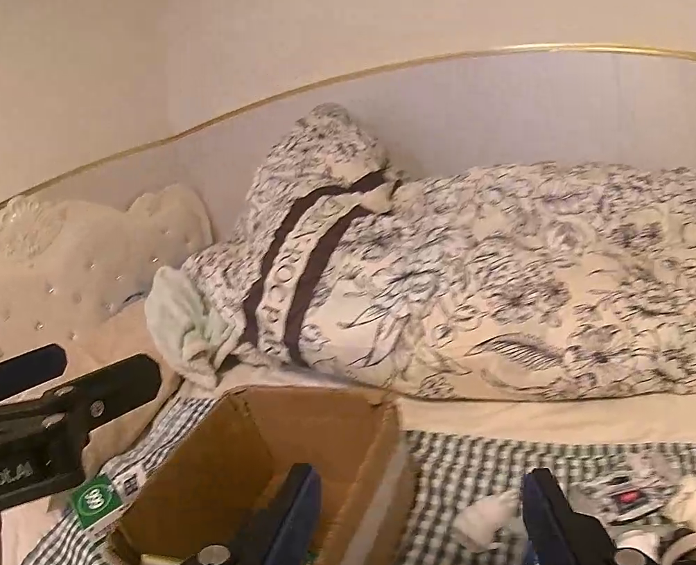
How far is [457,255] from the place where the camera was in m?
0.650

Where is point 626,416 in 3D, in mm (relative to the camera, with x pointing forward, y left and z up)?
(476, -379, -173)

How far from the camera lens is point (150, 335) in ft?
2.828

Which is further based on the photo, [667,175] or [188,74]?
[188,74]

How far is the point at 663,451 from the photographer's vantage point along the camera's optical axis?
0.384m

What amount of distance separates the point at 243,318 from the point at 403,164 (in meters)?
0.823

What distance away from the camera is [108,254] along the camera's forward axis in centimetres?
143.2

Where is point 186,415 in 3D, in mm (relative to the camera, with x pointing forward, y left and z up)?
(750, 315, -237)

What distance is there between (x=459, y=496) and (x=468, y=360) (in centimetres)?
19.7

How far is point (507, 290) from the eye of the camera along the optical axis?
0.583 meters

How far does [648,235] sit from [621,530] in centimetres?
53.9

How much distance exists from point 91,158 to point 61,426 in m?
1.786

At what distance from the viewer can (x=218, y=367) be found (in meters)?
0.883

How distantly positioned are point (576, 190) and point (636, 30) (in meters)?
0.651

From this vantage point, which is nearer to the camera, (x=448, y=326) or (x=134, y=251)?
(x=448, y=326)

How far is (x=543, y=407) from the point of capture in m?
0.548

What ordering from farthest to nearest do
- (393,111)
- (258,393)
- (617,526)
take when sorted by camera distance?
(393,111) → (258,393) → (617,526)

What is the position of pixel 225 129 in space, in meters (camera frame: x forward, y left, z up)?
(1.649, 0.516, 0.638)

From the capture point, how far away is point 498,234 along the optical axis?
671mm

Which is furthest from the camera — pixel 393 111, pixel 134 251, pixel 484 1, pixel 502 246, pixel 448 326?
pixel 134 251

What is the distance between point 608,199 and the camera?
2.232 ft

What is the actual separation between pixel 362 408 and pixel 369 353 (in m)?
0.193

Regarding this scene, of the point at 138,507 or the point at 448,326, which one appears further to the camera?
the point at 448,326
